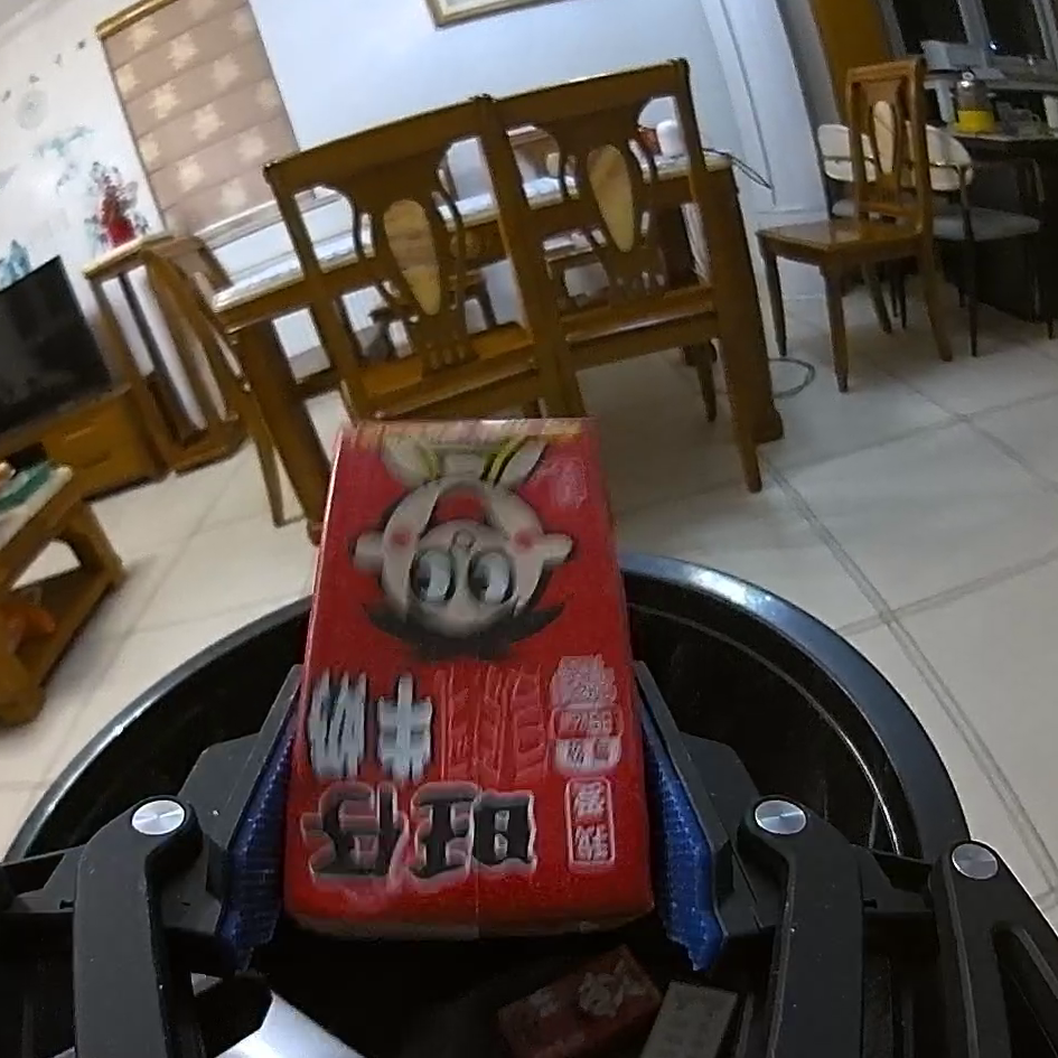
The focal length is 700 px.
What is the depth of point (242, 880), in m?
0.07
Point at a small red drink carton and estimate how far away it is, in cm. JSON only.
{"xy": [465, 779], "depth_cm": 9.0}
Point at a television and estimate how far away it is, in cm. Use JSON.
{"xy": [17, 359], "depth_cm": 305.7}
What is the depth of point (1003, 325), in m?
1.98
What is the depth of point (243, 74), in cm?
280.0
